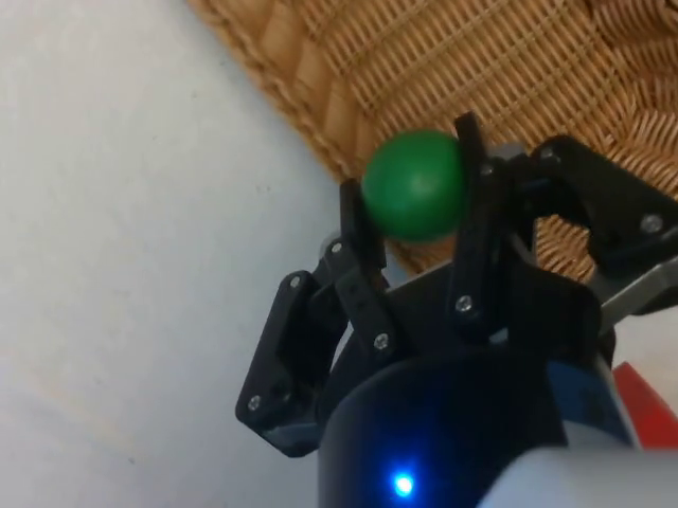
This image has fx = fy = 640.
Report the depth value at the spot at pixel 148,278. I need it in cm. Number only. 41.3
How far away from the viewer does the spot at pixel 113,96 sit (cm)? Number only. 36.3
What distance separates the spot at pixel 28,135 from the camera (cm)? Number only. 37.0
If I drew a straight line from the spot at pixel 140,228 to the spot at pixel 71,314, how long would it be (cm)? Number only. 7.9
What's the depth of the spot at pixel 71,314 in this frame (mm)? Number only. 421
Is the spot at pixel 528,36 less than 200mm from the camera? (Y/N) N.
